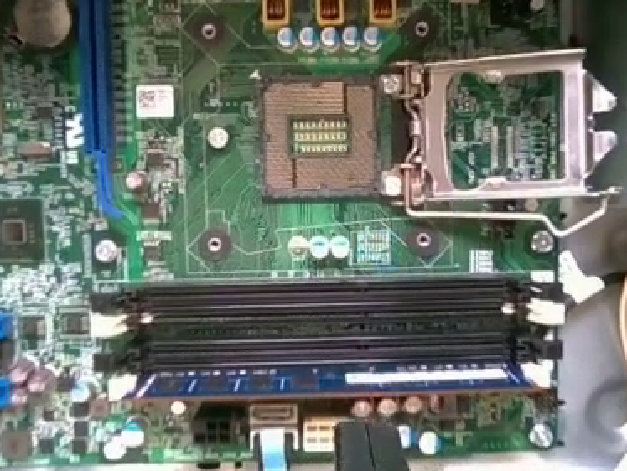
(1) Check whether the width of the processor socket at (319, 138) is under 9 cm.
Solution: Yes.
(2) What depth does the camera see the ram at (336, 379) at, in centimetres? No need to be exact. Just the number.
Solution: 22
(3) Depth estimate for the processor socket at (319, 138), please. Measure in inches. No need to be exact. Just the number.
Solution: 9
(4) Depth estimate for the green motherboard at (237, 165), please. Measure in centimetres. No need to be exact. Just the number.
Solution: 24
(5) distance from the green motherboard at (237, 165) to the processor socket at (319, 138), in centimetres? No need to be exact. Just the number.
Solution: 3
